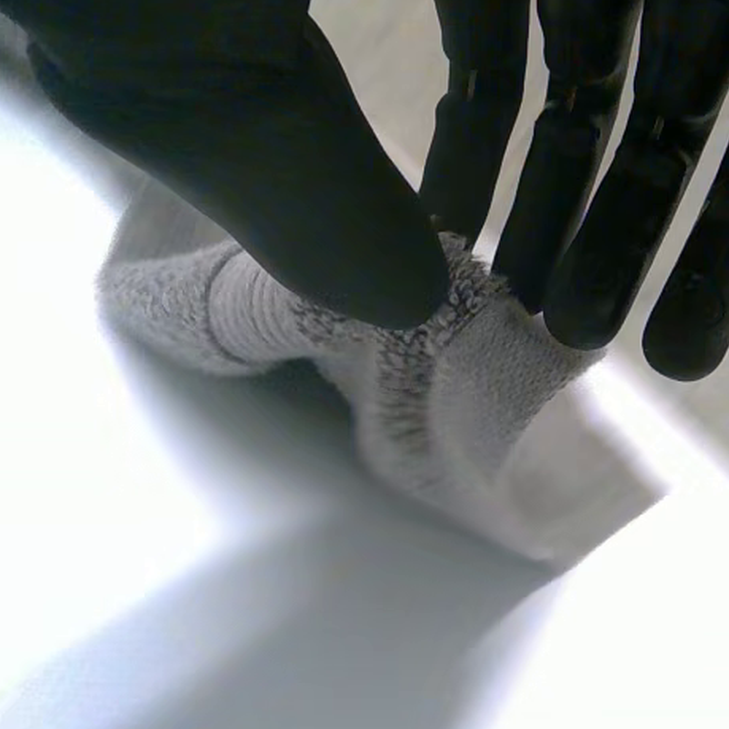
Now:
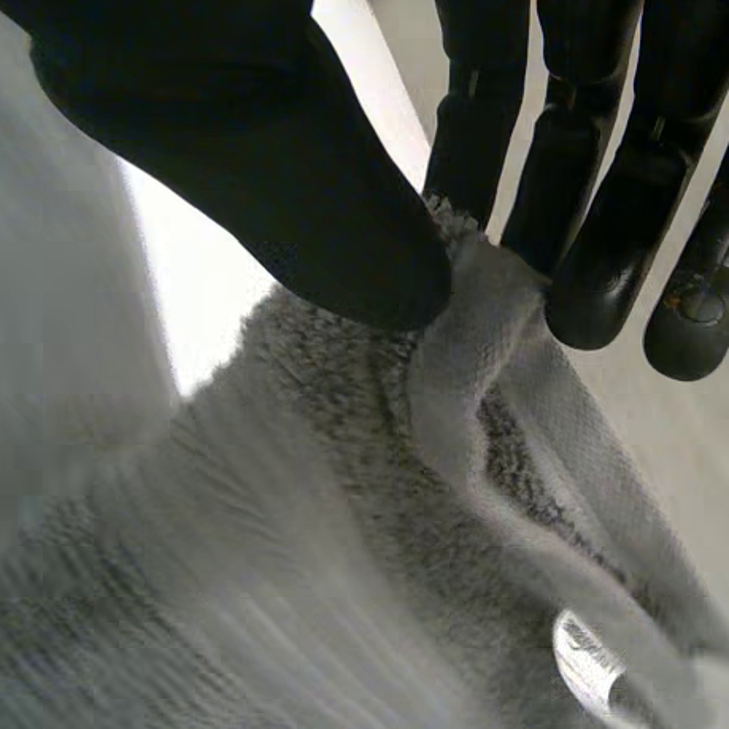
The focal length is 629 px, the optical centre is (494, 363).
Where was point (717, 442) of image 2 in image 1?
out of view
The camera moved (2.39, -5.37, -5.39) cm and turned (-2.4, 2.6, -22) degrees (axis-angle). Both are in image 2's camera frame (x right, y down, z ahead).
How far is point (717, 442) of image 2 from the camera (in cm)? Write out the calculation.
Match in image 1: out of view, so can't triangulate
Depth ≈ 59.8 cm
